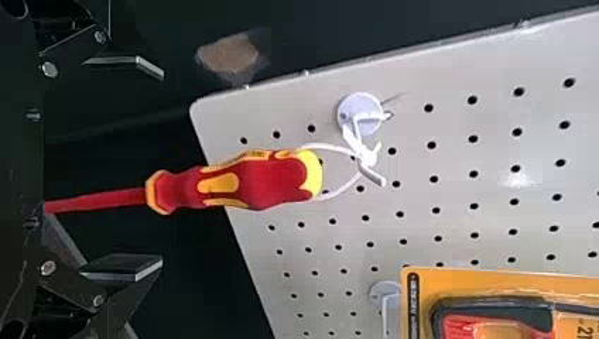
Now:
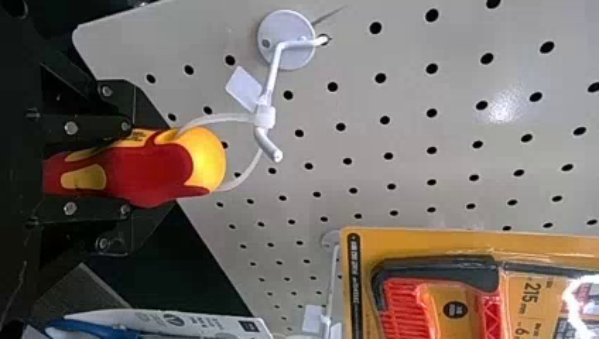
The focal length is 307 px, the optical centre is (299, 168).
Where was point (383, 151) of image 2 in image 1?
[432, 206]
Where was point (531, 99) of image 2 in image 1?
[557, 164]
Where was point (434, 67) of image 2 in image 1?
[475, 137]
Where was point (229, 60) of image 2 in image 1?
[310, 128]
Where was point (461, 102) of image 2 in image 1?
[497, 166]
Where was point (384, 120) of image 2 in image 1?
[434, 179]
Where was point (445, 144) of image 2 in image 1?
[486, 201]
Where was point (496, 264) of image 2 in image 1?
[548, 305]
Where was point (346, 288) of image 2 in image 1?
[405, 329]
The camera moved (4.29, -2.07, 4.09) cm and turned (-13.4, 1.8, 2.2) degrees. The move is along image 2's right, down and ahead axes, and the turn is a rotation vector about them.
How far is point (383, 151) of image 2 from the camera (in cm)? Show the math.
Match in image 1: (432, 206)
Lens distortion: small
Without the rotation = (432, 206) rotated by (13.4, -1.8, -2.2) degrees = (421, 129)
Disparity in x = 421 − 383 = 38 px
Pixels from centre = 421 − 299 = 122 px
Depth = (focal length × move right − pixels from centre × move ahead) ÷ disparity = (307 × 4.29 − 122 × 4.09) ÷ 38 = (1317.03 − 498.98) ÷ 38 = 818.05 ÷ 38 = 21.5 cm
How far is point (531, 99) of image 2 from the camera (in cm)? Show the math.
Match in image 1: (557, 164)
Lens distortion: small
Without the rotation = (557, 164) rotated by (13.4, -1.8, -2.2) degrees = (548, 82)
Disparity in x = 548 − 531 = 17 px
Pixels from centre = 548 − 299 = 249 px
Depth = (focal length × move right − pixels from centre × move ahead) ÷ disparity = (307 × 4.29 − 249 × 4.09) ÷ 17 = (1317.03 − 1018.41) ÷ 17 = 298.62 ÷ 17 = 17.6 cm
